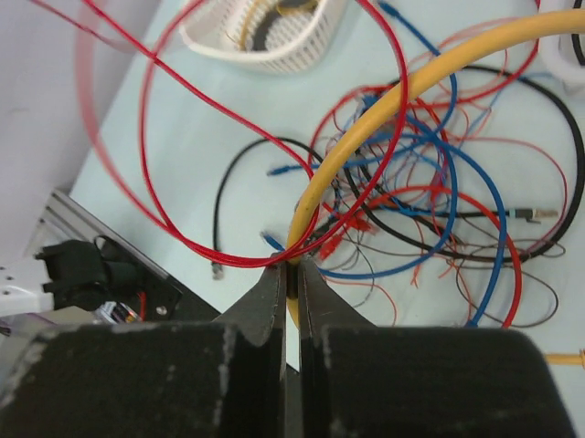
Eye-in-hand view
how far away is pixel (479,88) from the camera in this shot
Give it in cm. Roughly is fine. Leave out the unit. 41
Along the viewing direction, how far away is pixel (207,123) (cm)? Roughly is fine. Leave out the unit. 58
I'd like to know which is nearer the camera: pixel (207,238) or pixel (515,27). pixel (515,27)
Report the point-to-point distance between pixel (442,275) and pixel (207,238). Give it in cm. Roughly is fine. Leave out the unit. 34
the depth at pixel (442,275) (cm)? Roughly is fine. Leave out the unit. 40
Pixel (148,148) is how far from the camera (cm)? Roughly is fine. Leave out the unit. 63
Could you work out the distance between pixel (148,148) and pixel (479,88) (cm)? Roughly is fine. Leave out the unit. 53
